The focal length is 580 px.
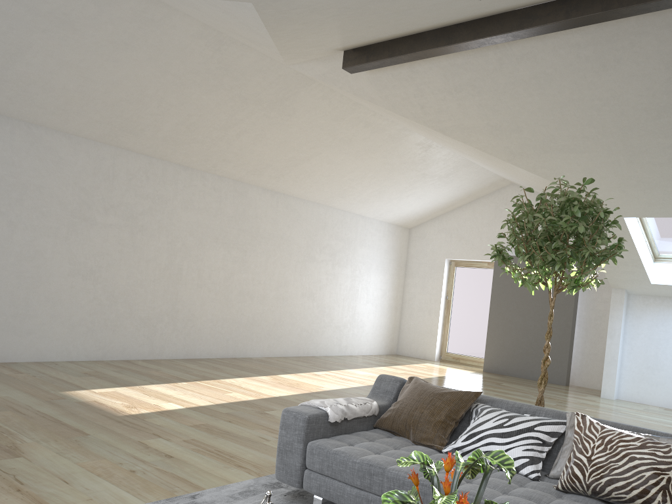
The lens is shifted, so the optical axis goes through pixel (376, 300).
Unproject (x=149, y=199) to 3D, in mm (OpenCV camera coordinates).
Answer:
(-3086, -1375, 7918)

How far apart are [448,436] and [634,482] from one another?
1.04 metres

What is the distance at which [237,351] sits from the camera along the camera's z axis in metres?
9.33

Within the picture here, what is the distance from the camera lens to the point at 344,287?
1122 centimetres

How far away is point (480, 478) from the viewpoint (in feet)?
8.81

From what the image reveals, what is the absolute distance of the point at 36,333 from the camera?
6935mm

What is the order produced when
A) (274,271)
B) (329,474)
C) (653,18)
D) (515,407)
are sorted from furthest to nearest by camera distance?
(274,271), (653,18), (515,407), (329,474)

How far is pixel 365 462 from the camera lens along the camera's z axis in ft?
9.08

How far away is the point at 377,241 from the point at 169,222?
4723mm

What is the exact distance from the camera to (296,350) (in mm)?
10356

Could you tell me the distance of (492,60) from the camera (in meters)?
5.48

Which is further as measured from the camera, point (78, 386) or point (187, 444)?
point (78, 386)

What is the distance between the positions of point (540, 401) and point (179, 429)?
9.03ft

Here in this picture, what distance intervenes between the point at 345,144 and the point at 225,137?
1764 millimetres

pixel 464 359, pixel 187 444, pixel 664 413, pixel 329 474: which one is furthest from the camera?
pixel 464 359

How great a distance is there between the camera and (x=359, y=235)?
37.6 feet

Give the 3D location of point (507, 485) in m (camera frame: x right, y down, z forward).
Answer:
(0.58, 0.82, 2.59)

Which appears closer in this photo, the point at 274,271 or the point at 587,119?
the point at 587,119

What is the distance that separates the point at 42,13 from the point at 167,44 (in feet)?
3.65

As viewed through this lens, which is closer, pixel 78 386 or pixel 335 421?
pixel 335 421

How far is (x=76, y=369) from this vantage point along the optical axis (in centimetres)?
676

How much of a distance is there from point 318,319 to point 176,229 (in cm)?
333

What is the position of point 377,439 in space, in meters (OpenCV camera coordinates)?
(0.00, 0.77, 3.22)
